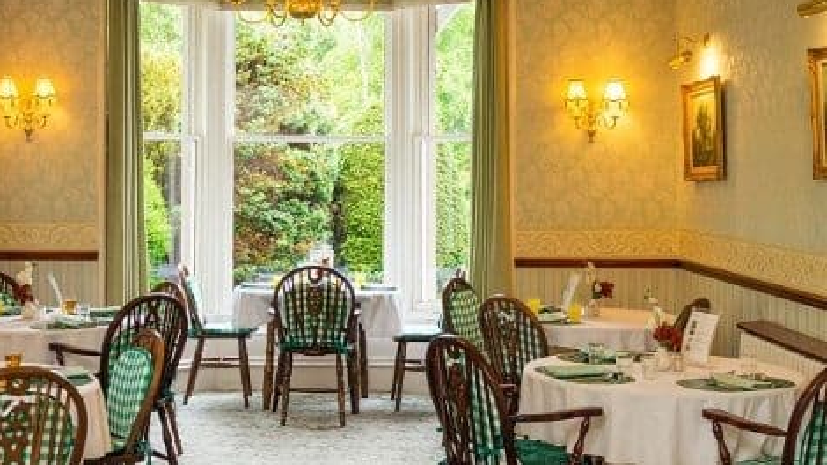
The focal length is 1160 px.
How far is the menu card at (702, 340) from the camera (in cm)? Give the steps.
Endpoints: (705, 311), (692, 365)
True size ≈ 26.0 cm
Size in pixels = sqrt((705 - 692)^2 + (365 - 311)^2) = 56 px
Distance from the camera = focal length * true size / size in pixels = 1160 * 26.0 / 56 = 538.6 cm
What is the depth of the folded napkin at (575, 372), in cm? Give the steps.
Endpoints: (536, 370), (613, 368)
True size ≈ 35.2 cm
Size in pixels = sqrt((613 - 536)^2 + (370 - 368)^2) = 77 px
Distance from the camera = focal length * true size / size in pixels = 1160 * 35.2 / 77 = 530.3 cm
